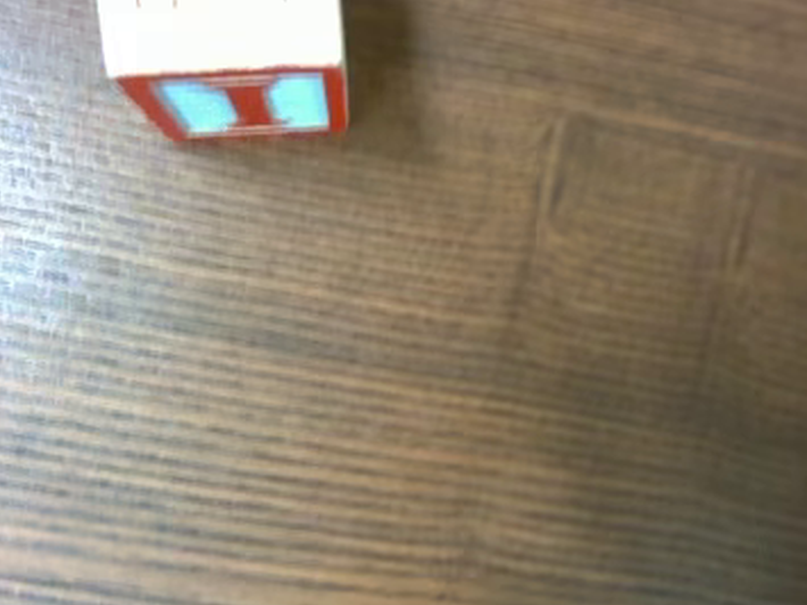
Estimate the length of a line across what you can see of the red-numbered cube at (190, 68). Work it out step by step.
Actual size ≈ 3.0 cm
Opposite edges: (107, 68), (344, 68)
Apparent size = 344 - 107 = 237 px
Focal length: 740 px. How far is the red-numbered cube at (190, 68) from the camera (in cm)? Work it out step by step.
Depth = focal length · actual size / apparent size = 740 · 3.0 / 237 = 9.4 cm
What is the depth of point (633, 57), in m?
0.13
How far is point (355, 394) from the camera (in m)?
0.13
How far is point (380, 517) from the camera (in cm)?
13.0
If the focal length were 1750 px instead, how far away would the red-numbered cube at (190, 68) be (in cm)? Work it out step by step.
Depth = focal length · actual size / apparent size = 1750 · 3.0 / 237 = 22.2 cm
